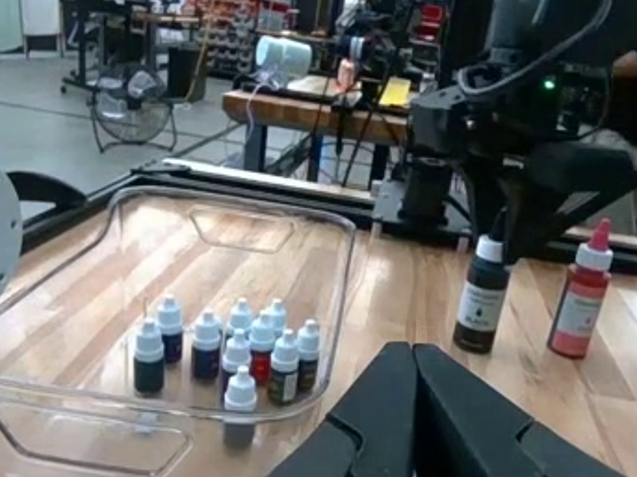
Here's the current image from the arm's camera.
pixel 517,290 distance to camera = 659 mm
pixel 400,322 distance to camera = 558 mm
pixel 162,8 distance to camera = 4050 mm
